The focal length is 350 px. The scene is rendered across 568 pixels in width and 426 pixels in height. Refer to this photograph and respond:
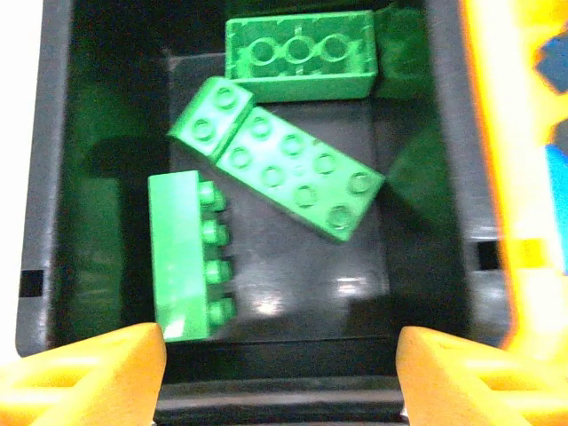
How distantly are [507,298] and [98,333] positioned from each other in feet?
0.38

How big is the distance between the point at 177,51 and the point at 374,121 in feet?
0.34

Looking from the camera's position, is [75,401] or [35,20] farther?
[35,20]

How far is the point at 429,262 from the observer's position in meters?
0.11

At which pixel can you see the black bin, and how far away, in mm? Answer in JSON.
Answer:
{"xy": [54, 177], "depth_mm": 95}

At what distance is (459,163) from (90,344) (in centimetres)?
10.3

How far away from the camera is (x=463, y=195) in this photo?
0.309ft

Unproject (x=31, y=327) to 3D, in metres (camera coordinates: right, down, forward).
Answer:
(-0.062, 0.028, 0.087)

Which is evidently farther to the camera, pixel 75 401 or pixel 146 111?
pixel 146 111

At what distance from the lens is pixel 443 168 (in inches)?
3.96

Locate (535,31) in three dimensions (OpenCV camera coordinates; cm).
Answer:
(12.6, -9.0, 16.9)

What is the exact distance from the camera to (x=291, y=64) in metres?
0.15

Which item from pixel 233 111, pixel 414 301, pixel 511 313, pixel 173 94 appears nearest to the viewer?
pixel 511 313

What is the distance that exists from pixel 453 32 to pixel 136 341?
12.0cm

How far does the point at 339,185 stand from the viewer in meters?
0.14

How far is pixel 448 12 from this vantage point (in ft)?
0.34

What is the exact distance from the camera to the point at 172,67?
17.8 centimetres

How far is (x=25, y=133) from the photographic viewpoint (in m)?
0.18
